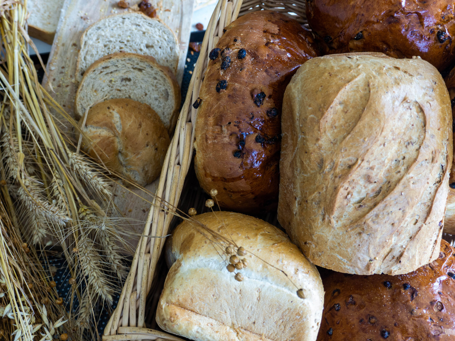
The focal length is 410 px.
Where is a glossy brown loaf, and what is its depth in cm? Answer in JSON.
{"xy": [247, 108], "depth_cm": 38.5}
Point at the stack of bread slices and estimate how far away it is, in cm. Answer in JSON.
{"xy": [128, 94], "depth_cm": 54.0}
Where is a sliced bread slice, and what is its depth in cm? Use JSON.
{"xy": [131, 84], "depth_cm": 53.2}
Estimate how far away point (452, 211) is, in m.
0.408
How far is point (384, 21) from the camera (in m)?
0.382
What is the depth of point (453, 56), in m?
0.402
